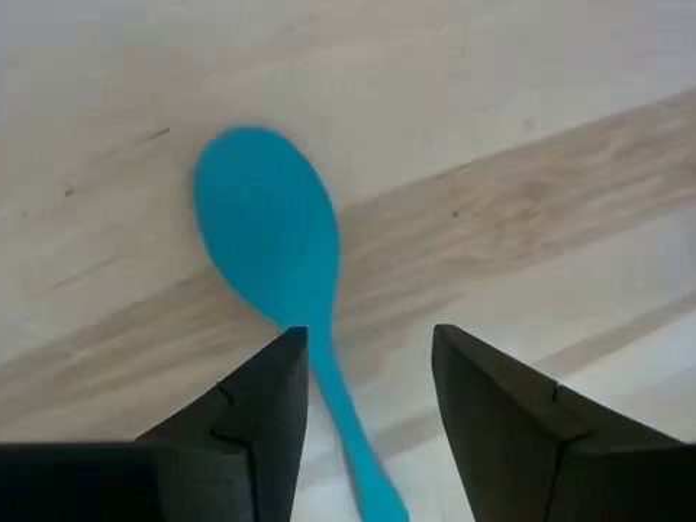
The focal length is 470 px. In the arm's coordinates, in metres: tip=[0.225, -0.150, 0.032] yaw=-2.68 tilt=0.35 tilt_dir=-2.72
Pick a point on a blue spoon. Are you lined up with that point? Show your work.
Blue spoon: at (266, 215)
Where the gripper would land: (310, 269)
Error right in the picture: about -0.016 m
Error up in the picture: about 0.022 m
Picture right, in the arm's axes = (cos(yaw), sin(yaw)) = (cos(-2.68), sin(-2.68)) = (-0.895, -0.445)
Picture up, in the arm's axes = (-sin(yaw), cos(yaw)) = (0.445, -0.895)
Move = error right * picture right + error up * picture up = -0.016 * (-0.895, -0.445) + 0.022 * (0.445, -0.895) = (0.024, -0.013) m
Goal = tip + move = (0.225, -0.150) + (0.024, -0.013) = (0.249, -0.163) m
Distance to move = sqrt(0.024^2 + (-0.013)^2) = 0.027 m
Lined up (within 0.02 m)? 0.027 >= 0.02, so no
